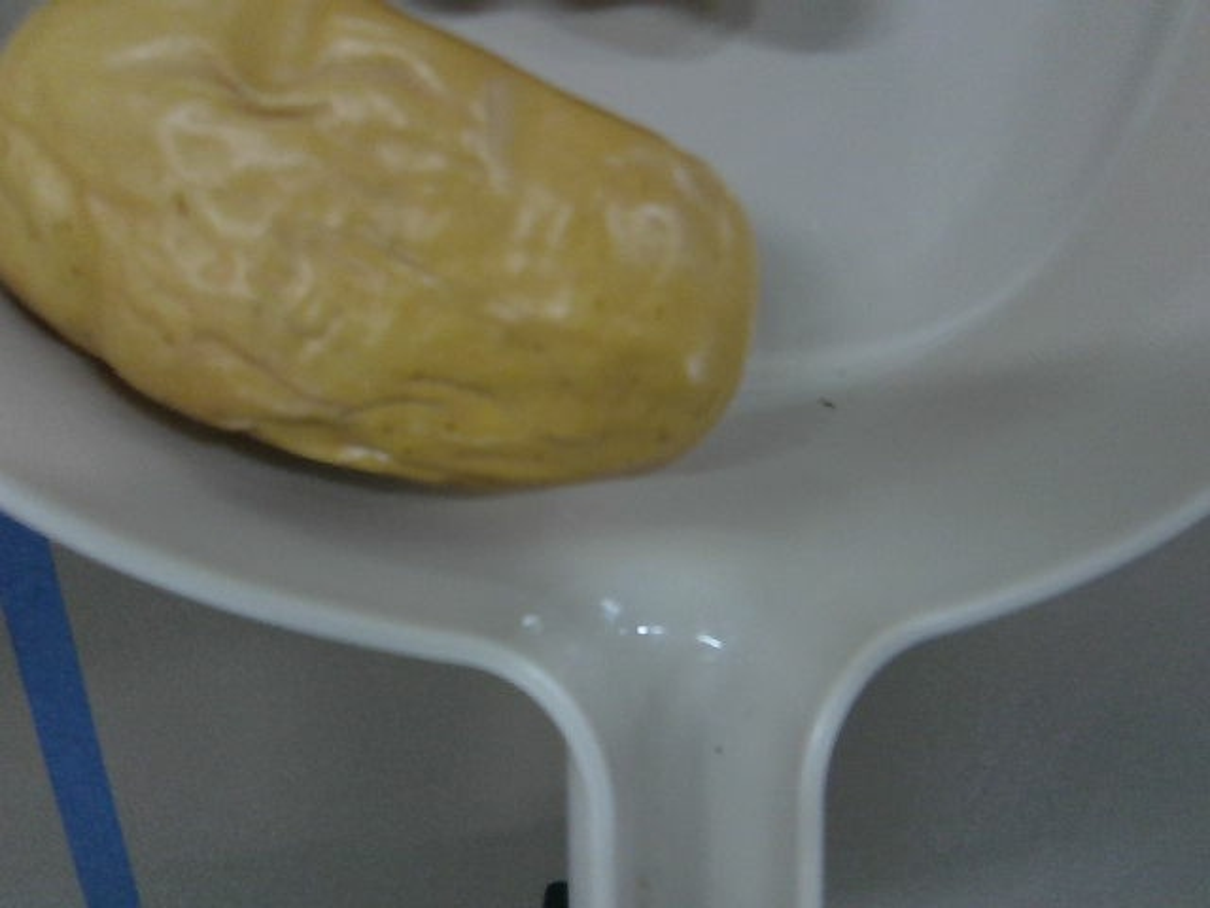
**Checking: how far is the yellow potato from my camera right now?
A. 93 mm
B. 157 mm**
A

